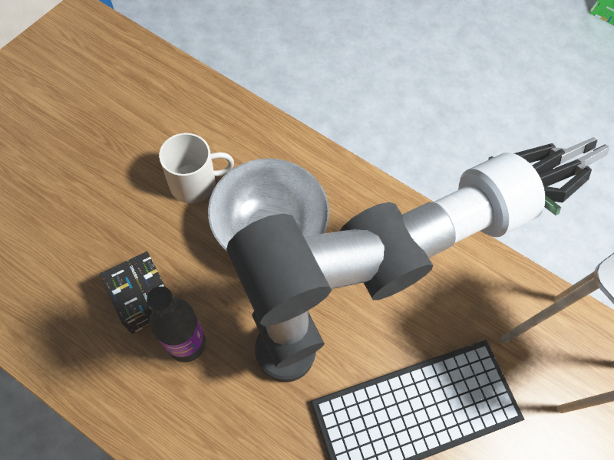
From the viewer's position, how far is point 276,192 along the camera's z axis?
3.150ft

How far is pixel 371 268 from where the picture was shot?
53.2 cm

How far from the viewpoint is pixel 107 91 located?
1049 millimetres

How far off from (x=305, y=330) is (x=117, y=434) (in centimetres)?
34.4

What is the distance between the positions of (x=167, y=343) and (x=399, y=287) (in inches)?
13.34

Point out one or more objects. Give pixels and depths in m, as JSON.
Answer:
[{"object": "bowl", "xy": [266, 197], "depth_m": 0.961}, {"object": "bottle", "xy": [175, 325], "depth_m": 0.696}, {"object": "box", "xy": [132, 290], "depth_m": 0.816}, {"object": "mug", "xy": [189, 160], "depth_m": 0.976}]

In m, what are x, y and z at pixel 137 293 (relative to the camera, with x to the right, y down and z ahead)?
(-0.254, 0.095, 0.814)

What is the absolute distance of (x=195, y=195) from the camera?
0.934 meters

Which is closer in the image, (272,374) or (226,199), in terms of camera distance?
(272,374)

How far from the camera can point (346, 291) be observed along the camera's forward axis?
90.7 centimetres

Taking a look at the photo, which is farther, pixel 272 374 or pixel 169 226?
pixel 169 226

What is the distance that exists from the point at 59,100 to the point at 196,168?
308mm

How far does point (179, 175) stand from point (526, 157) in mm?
518

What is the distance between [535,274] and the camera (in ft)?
3.090

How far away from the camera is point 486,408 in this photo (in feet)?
2.704

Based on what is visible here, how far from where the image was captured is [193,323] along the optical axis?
2.389 ft

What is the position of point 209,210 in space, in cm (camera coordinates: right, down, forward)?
(-15.8, -3.2, 87.3)
